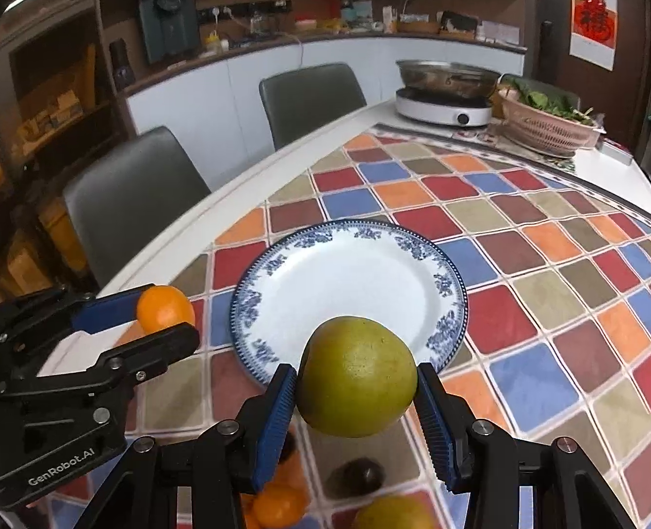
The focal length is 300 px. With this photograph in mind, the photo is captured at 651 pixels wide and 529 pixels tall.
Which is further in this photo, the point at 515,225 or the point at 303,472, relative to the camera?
the point at 515,225

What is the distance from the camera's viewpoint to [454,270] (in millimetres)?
267

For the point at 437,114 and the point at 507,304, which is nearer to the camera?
the point at 507,304

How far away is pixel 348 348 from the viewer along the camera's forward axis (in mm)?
99

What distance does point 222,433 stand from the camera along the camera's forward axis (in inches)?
2.69

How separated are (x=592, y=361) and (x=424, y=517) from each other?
213mm

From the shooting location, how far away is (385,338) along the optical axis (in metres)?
0.103

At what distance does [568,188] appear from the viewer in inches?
15.41

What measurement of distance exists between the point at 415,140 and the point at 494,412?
527mm

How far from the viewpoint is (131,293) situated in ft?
0.479

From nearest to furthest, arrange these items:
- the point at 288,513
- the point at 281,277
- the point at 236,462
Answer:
the point at 236,462 → the point at 288,513 → the point at 281,277

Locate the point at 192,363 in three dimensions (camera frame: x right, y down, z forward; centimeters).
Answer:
(-12.6, 8.8, 24.8)

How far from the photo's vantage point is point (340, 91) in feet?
2.767

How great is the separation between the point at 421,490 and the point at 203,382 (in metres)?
0.196

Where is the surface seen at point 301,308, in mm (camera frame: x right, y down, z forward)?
(-22, 41, 273)

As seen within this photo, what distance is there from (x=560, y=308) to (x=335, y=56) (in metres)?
1.506

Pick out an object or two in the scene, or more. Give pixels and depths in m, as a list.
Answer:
- dark round fruit (360,475): 0.146 m
- orange (165,308): 0.134 m
- green citrus fruit (358,376): 0.094 m
- induction cooker (443,107): 0.555 m

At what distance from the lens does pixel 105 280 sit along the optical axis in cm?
63.8
